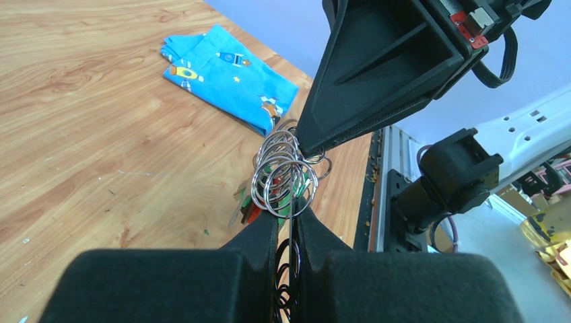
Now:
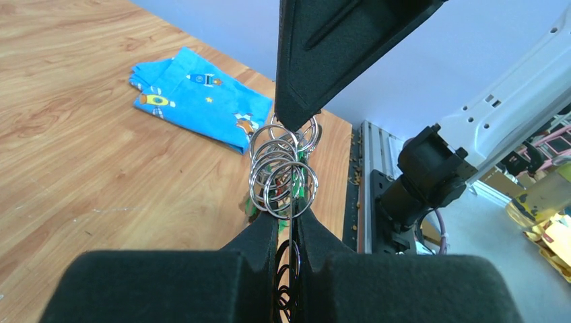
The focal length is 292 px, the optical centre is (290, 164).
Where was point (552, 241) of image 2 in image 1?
[566, 264]
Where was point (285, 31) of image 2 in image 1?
moved
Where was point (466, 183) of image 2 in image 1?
[489, 191]
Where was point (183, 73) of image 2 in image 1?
[213, 50]
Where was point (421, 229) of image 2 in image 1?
[434, 233]
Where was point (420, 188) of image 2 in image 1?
[441, 191]
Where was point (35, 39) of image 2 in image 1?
[74, 0]
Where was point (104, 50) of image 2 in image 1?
[138, 18]
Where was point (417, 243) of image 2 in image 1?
[429, 247]
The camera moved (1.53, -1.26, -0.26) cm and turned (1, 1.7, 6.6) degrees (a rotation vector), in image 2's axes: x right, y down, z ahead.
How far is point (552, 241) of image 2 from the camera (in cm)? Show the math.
Match in image 1: (566, 264)
Lens distortion: small
Corrected for the turn = (566, 264) rotated by (-1, -1.7, -6.6) degrees = (561, 236)
Shift in x = 561 - 552 = 9 px, too small to triangulate
Estimated depth ≈ 60.4 cm
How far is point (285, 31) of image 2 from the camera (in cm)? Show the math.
Match in image 1: it moved, so can't triangulate
Estimated depth ≈ 12.0 cm
